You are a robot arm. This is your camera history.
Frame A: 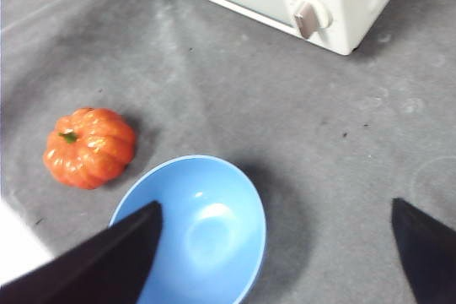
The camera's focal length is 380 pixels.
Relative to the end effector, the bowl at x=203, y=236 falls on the left.
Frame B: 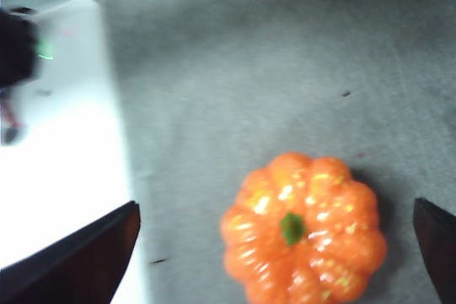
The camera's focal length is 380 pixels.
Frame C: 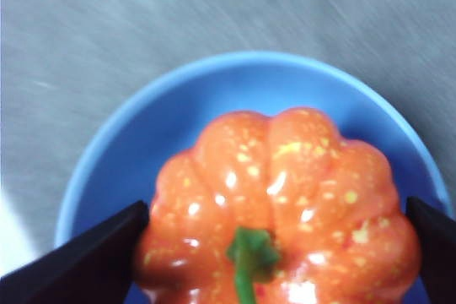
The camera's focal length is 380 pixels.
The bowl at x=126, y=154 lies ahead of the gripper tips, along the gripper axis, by 0.031 metres.
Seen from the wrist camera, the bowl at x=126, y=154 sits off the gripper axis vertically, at 0.005 metres up.
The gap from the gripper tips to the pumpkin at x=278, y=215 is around 0.033 metres.
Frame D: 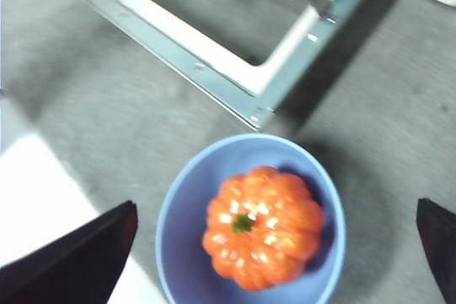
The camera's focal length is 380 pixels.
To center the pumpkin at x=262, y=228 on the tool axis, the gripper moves 0.010 metres left and 0.079 metres down.
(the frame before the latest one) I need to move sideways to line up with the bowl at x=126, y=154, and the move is 0.060 metres left.
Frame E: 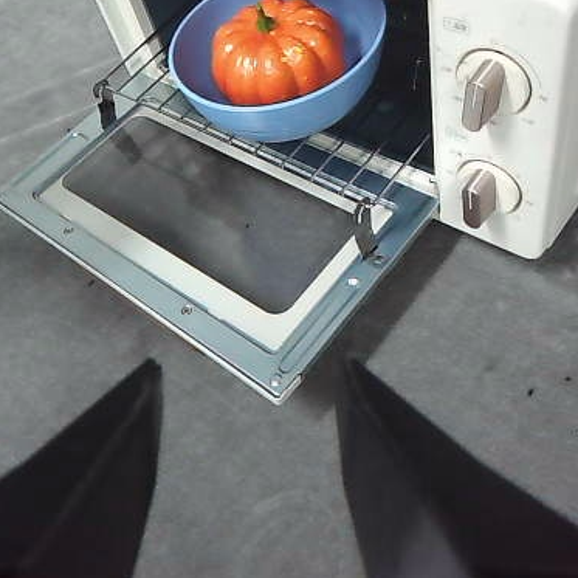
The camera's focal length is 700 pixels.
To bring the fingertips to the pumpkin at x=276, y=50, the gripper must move 0.018 metres right, 0.014 metres up and 0.308 metres forward.
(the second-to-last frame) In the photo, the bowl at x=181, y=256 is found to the left of the gripper.
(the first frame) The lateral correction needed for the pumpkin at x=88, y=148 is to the left.
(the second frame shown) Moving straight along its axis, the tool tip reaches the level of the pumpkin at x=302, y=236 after 0.044 metres.
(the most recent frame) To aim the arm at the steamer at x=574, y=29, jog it 0.132 metres right and 0.039 metres up.
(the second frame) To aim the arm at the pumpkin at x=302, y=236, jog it 0.011 metres right and 0.045 metres down.
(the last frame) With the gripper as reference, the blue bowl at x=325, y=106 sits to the right.
